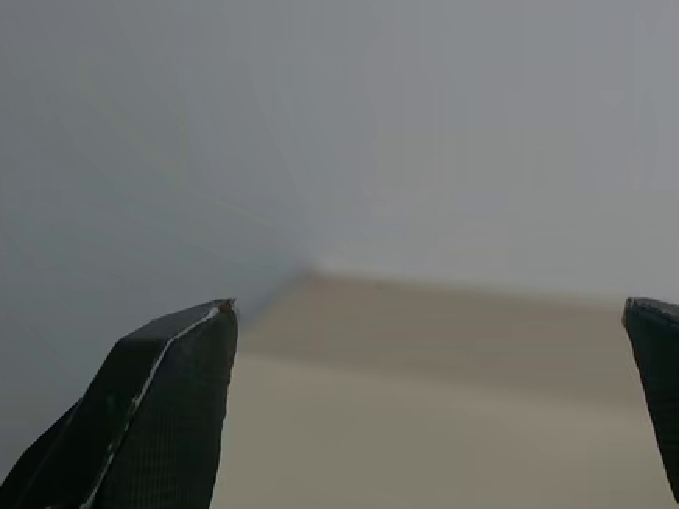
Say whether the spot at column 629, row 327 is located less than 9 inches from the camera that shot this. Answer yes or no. Yes
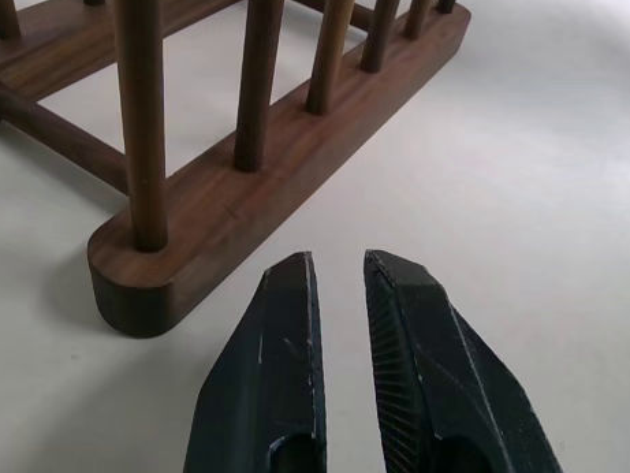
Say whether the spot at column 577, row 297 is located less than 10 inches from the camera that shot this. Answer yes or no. Yes
